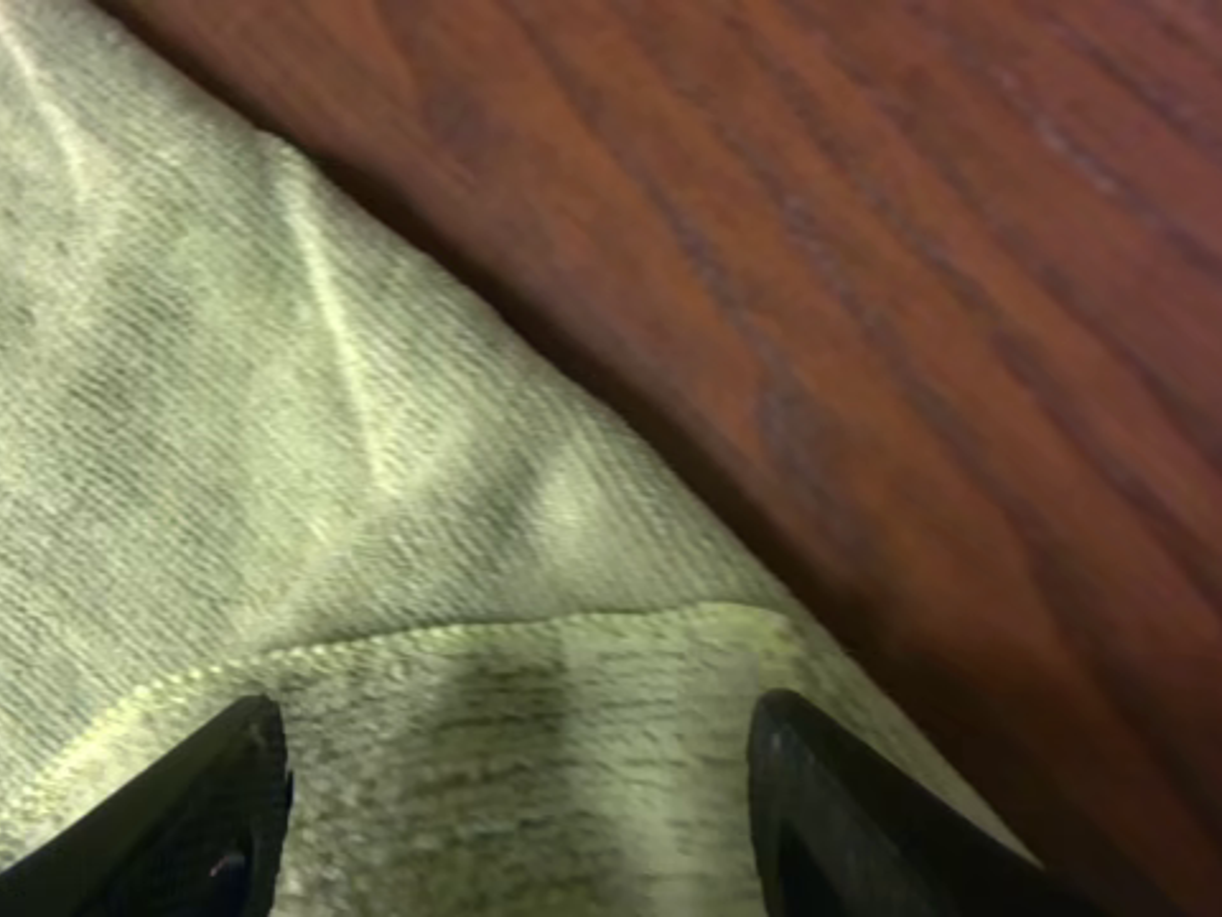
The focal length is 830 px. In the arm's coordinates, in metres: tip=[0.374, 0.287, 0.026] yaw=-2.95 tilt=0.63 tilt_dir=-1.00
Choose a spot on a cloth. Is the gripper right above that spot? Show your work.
Cloth: pixel (148, 462)
Going straight down, the gripper lands at: (536, 734)
Error right in the picture ≈ -0.071 m
Error up in the picture ≈ 0.039 m
Picture right, in the arm's axes = (cos(yaw), sin(yaw)) = (cos(-2.95), sin(-2.95)) = (-0.982, -0.190)
Picture up, in the arm's axes = (-sin(yaw), cos(yaw)) = (0.190, -0.982)
Move = error right × picture right + error up × picture up = -0.071 × (-0.982, -0.190) + 0.039 × (0.190, -0.982) = (0.077, -0.025) m
Goal = tip + move = (0.374, 0.287) + (0.077, -0.025) = (0.451, 0.262) m
Distance to move = √(0.077² + (-0.025)²) = 0.081 m
Lined up (within 0.02 m)? 0.081 ≥ 0.02, so no
